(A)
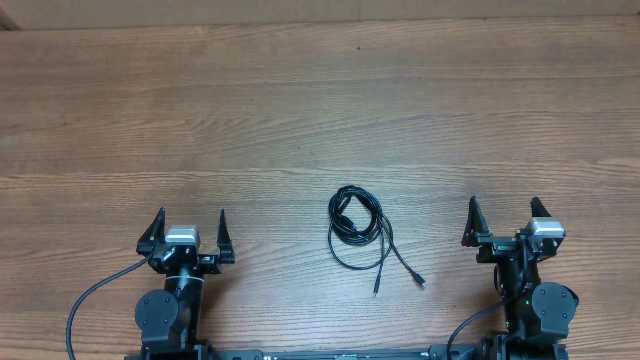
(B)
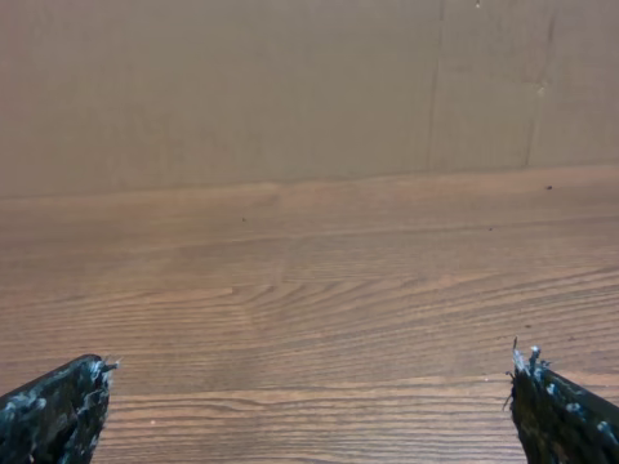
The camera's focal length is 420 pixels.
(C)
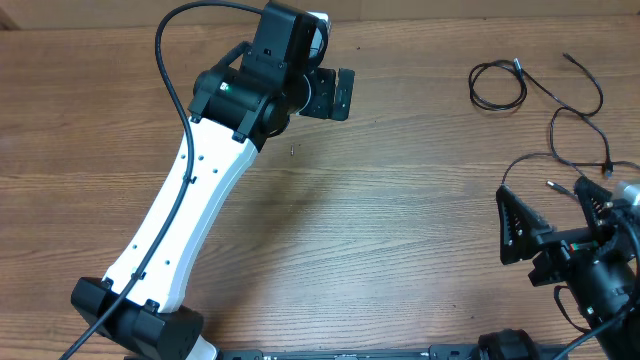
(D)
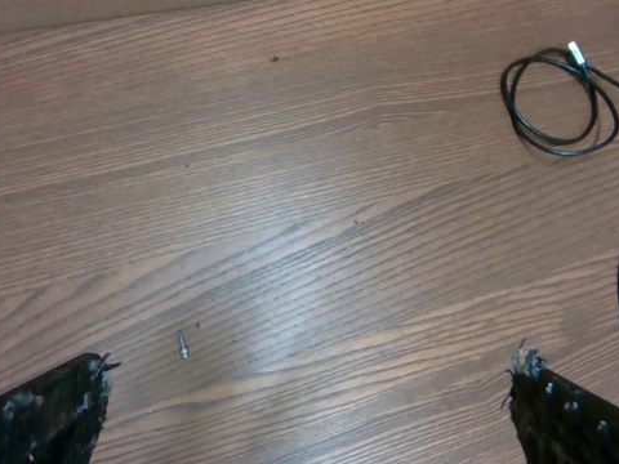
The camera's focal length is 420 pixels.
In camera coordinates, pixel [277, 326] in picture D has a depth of 379 millimeters.
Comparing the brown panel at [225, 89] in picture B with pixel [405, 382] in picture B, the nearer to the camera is pixel [405, 382] in picture B.
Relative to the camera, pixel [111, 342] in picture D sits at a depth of 356 millimeters.
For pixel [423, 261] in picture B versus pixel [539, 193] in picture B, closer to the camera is pixel [423, 261] in picture B.
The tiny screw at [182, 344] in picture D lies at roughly 362 millimeters from the camera.
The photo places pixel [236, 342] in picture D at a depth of 370 millimeters.
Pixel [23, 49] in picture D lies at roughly 407 millimeters from the camera.
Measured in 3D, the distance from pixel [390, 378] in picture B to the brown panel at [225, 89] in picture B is 433 millimeters.
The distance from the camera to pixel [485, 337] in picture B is 328 millimeters.
